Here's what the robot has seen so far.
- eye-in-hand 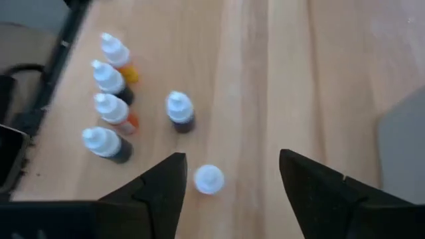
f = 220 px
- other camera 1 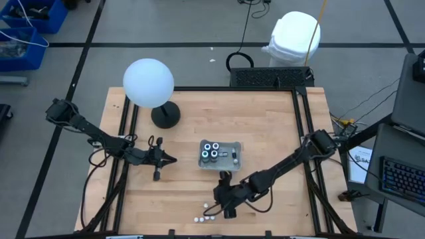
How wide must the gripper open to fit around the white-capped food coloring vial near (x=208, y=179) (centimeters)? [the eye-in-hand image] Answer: 1.8
